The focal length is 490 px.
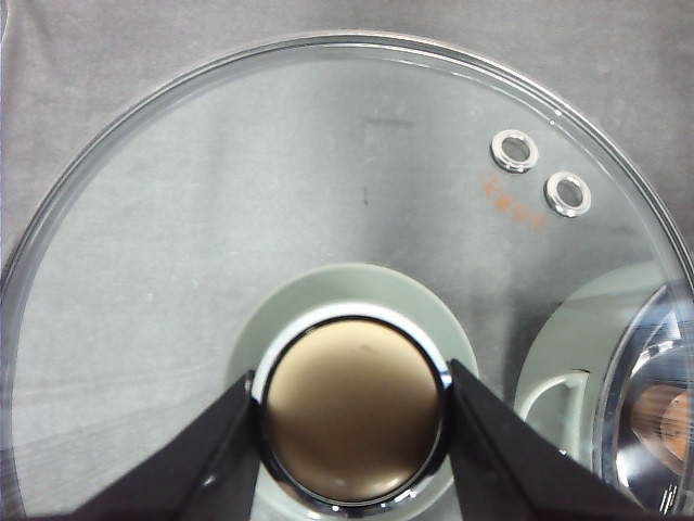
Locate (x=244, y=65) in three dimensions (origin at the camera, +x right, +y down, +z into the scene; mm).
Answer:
(-41, -68, 172)

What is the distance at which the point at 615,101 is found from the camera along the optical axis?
43.3 cm

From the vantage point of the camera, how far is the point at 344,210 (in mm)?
430

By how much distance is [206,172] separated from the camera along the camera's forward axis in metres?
0.414

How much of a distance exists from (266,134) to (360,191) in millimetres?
95

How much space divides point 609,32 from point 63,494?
1.938ft

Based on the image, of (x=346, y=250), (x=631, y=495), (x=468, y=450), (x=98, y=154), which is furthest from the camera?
(x=346, y=250)

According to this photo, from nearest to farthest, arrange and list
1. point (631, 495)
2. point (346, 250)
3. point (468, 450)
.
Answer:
point (468, 450) → point (631, 495) → point (346, 250)

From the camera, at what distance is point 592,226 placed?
0.413 m

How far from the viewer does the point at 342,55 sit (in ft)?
0.578

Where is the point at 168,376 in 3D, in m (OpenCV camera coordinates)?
(-0.157, 0.095, 0.403)

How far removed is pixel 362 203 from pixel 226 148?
125 mm

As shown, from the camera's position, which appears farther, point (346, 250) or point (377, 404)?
point (346, 250)

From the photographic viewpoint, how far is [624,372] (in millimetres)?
309

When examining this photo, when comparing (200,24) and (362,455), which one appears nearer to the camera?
(362,455)

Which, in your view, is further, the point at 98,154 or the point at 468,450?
the point at 98,154

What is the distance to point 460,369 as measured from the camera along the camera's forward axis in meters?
0.120

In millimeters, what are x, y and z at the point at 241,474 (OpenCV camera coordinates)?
(-25, 44, 102)

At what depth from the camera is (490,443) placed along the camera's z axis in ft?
0.295

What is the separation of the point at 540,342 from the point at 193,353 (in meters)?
0.285

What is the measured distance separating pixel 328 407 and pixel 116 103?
1.367ft

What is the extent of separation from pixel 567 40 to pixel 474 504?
45.3 centimetres

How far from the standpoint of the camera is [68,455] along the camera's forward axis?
37.1 cm
